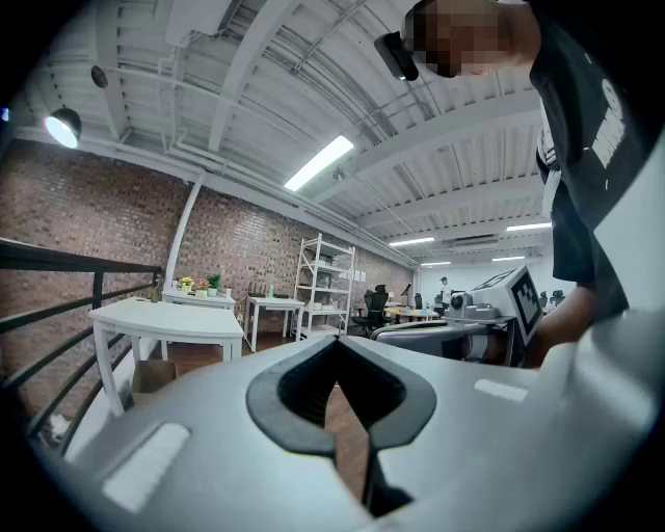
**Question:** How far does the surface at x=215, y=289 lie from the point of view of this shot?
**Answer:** 1.60 m

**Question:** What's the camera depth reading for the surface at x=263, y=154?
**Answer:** 2.13 m

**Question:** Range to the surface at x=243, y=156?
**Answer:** 2.14 m

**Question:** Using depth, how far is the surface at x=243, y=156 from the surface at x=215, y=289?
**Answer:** 2.20 m

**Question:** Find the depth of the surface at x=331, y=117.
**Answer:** 1.51 m

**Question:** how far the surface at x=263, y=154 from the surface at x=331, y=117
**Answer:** 1.28 m

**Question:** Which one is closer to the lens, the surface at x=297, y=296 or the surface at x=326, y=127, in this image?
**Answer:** The surface at x=326, y=127

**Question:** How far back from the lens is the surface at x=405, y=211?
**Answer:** 3.11 m

